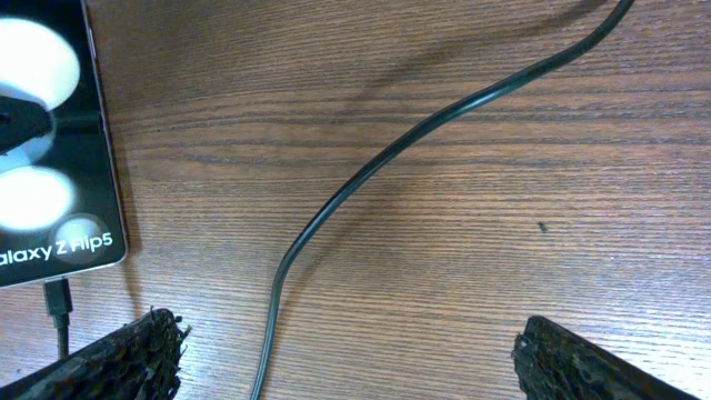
The fingertips would draw even with the phone seen at (62, 231) after a forward move of 102 millimeters.
I need to move sideways to line up with the phone seen at (62, 231), and the move is 163 millimeters left.
